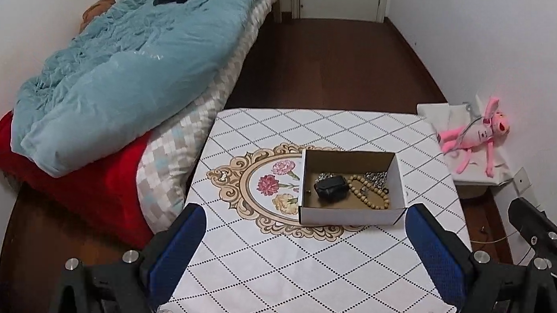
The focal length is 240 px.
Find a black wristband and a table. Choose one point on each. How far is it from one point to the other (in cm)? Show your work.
Black wristband: pixel (331, 187), depth ≈ 41.1 cm
Table: pixel (302, 281), depth ≈ 34.4 cm
Offset in the image plane ≈ 15.6 cm
Depth offset = 41.1 − 34.4 = 6.7 cm
Straight-line distance = √(offset in the image plane² + depth offset²) = √(15.6² + 6.7²) = 17.0 cm
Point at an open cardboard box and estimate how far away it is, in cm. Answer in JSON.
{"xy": [350, 216], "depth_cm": 38.1}
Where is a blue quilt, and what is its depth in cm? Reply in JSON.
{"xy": [144, 71], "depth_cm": 47.8}
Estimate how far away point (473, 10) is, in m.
0.866
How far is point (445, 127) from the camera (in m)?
0.937
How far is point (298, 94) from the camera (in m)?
1.395
